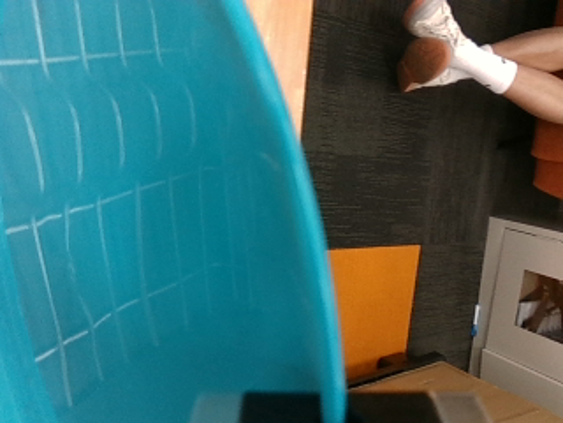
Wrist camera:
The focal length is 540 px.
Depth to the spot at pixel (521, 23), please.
5.6 feet

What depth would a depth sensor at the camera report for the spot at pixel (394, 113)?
4.8 feet

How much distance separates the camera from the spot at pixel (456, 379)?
5.1 feet

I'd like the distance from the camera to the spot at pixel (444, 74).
4.4 feet

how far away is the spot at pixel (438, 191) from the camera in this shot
5.4 feet

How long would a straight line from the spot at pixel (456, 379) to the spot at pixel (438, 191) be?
1.8 feet

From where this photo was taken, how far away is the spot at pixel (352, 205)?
4.8 feet

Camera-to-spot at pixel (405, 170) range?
5.1 feet

